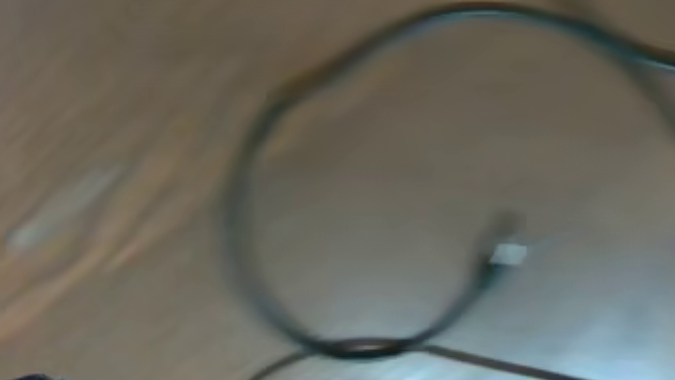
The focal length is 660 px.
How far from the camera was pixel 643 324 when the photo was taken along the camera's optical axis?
310 mm

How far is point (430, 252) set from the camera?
0.33m

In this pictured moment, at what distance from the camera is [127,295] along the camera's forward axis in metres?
0.39

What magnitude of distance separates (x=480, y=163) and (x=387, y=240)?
62 mm

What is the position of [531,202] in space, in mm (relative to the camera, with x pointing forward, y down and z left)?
(317, 6, -95)

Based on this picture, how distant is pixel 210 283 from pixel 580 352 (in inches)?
7.86

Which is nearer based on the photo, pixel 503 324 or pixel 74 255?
pixel 503 324

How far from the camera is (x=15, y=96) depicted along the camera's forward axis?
386 millimetres

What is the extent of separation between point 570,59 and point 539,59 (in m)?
0.01

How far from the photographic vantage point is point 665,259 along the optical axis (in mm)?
303

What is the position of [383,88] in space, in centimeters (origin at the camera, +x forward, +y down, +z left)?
(32.8, -5.0, -2.3)

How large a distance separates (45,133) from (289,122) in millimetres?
144

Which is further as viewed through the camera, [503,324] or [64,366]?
[64,366]

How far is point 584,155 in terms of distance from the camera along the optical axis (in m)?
0.31

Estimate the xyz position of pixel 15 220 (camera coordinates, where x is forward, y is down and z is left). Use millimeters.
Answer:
(398, 18, 186)

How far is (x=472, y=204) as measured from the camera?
1.064 ft

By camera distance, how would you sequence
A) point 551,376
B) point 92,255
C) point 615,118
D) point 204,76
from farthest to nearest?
point 92,255 > point 204,76 > point 551,376 > point 615,118

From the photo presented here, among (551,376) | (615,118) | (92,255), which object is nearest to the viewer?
(615,118)

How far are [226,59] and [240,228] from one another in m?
0.09

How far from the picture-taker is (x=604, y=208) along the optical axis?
308 millimetres

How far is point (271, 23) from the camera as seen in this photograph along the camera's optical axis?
339 mm

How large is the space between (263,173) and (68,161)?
11.6 centimetres

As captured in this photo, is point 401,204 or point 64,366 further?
point 64,366
